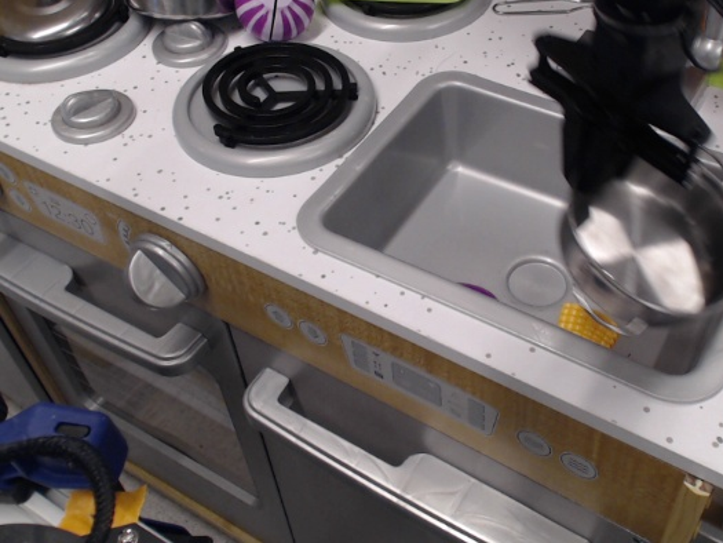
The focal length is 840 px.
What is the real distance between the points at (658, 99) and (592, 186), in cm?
5.9
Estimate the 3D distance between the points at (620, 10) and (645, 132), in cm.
6.8
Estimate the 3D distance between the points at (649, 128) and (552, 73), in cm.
5.8
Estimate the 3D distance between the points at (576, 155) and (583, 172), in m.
0.022
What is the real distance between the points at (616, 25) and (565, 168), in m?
0.101
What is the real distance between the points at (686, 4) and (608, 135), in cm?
6.9
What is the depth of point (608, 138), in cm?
39.8
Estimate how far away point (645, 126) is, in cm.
39.7
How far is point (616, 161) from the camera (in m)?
0.403
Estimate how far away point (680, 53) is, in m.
0.389
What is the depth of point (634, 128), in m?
0.395
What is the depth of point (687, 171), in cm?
38.4
